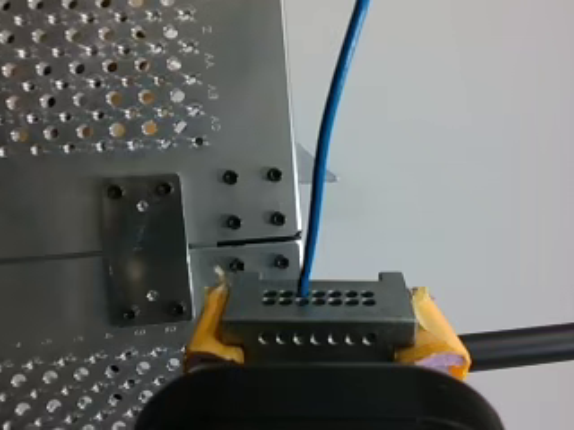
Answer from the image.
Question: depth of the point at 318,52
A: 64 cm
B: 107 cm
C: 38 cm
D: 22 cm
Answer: C

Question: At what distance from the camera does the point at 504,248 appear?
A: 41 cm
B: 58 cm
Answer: A

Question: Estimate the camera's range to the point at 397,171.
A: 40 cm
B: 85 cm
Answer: A

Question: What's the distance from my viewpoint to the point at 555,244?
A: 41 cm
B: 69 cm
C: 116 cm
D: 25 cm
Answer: A

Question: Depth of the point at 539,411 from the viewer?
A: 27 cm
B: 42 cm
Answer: B

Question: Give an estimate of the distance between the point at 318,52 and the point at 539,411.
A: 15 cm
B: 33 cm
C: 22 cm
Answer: B

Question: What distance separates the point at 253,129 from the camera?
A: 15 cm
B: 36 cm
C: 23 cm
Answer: B

